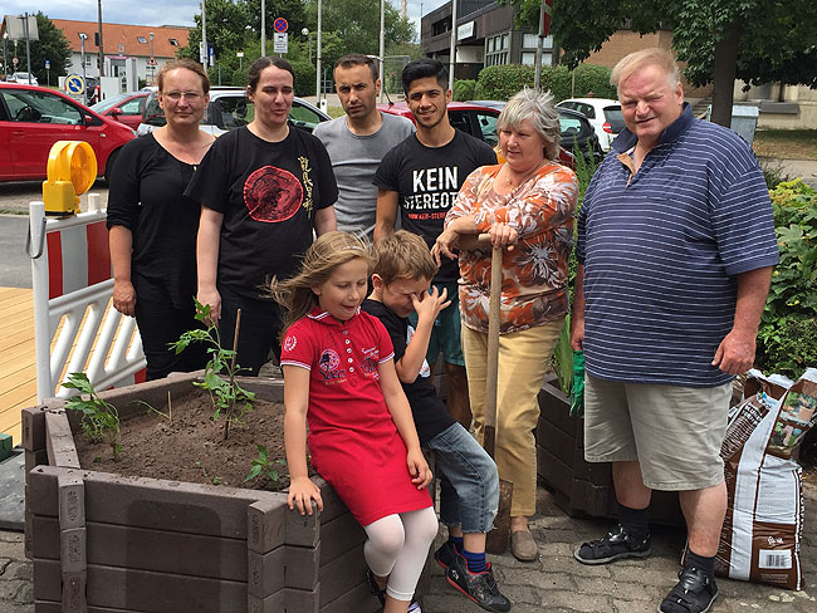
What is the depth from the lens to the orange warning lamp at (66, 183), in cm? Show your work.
Edges: (78, 141), (61, 216)
Actual size across the view ≈ 34.6 cm
Size in the image = √((78 − 61)² + (216 − 141)²) = 77 px
Focal length ≈ 860 px
Depth = focal length × actual size / size in the image = 860 × 34.6 / 77 = 386.4 cm
